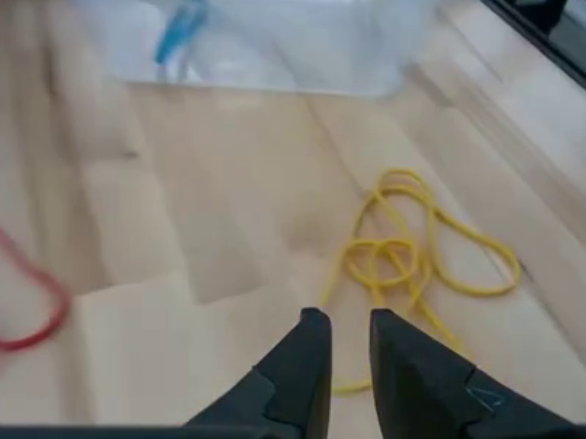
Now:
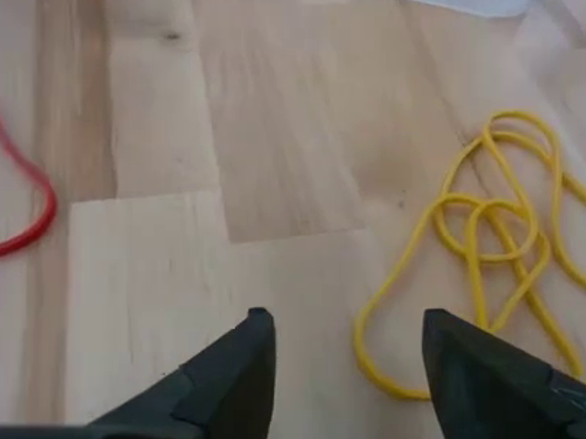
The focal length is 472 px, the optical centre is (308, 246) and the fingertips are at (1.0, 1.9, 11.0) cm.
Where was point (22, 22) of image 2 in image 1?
[11, 163]
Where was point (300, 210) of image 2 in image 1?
[247, 271]
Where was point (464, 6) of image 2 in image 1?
[353, 90]
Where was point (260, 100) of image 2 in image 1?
[205, 194]
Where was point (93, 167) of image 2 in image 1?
[88, 265]
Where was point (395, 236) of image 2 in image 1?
[318, 280]
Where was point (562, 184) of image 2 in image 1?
[435, 217]
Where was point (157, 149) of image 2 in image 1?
[134, 244]
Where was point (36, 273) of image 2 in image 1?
[61, 354]
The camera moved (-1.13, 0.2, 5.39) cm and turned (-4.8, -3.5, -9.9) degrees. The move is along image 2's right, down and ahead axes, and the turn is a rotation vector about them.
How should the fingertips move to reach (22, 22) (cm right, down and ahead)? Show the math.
In image 1: (11, 163)
Lens distortion: small
Without the rotation = (11, 163) rotated by (4.8, 3.5, 9.9) degrees = (65, 78)
Parallax in y = 78 - 22 = 56 px
Pixels from centre = 78 - 246 = -168 px
Depth = (focal length * move down - pixels from centre * move ahead) / parallax = (472 * 0.2 - (-168) * 5.39) / 56 = (94.4 - (-905.52)) / 56 = 999.92 / 56 = 17.9 cm
Right of the camera ~ -11.0 cm
Down from the camera ~ -8.6 cm
Offset = (right, down, depth) - fingertips = (-11.0, -8.6, 17.9) - (1.0, 1.9, 11.0) = (-12.0, -10.5, 6.9) cm
Between the fingers? no
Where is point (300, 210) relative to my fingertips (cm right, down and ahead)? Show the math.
In image 1: (247, 271)
Lens distortion: small
Without the rotation = (247, 271) rotated by (4.8, 3.5, 9.9) degrees = (276, 223)
Parallax in x = 276 - 300 = -24 px
Pixels from centre = 276 - 308 = -32 px
Depth = (focal length * move right - pixels from centre * move ahead) / parallax = (472 * (-1.13) - (-32) * 5.39) / (-24) = (-533.36 - (-172.48)) / (-24) = -360.88 / (-24) = 15.0 cm
Right of the camera = (x - centre x) * depth / focal length = (300 - 308) * 15.0 / 472 = -0.3 cm
Down from the camera = (y - centre y) * depth / focal length = (210 - 246) * 15.0 / 472 = -1.1 cm
Offset = (right, down, depth) - fingertips = (-0.3, -1.1, 15.0) - (1.0, 1.9, 11.0) = (-1.3, -3.0, 4.0) cm
Between the fingers? no
